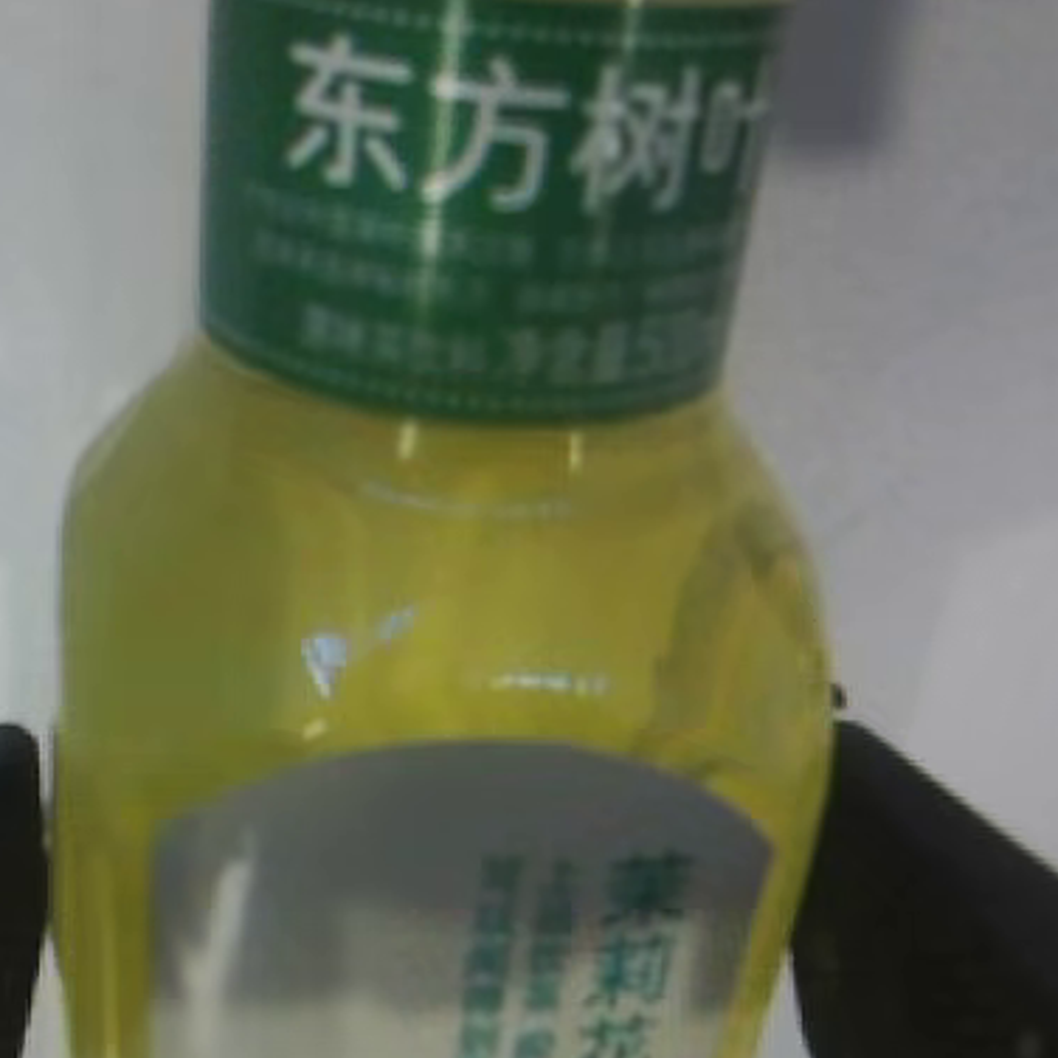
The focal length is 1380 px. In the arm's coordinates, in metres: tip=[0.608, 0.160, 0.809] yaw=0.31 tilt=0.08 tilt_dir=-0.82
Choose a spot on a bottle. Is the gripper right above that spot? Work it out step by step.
Bottle: pixel (443, 755)
Where the gripper would land: (419, 820)
Gap right in the image ≈ 0.000 m
Gap up in the image ≈ 0.026 m
Image right, in the arm's axes = (cos(yaw), sin(yaw)) = (cos(0.31), sin(0.31)) = (0.952, 0.305)
Image up, in the arm's axes = (-sin(yaw), cos(yaw)) = (-0.305, 0.952)
Move = gap right × image right + gap up × image up = 0.000 × (0.952, 0.305) + 0.026 × (-0.305, 0.952) = (-0.008, 0.025) m
Goal = tip + move = (0.608, 0.160) + (-0.008, 0.025) = (0.600, 0.185) m
Distance to move = √((-0.008)² + 0.025²) = 0.026 m
Lined up (within 0.02 m)? 0.026 ≥ 0.02, so no
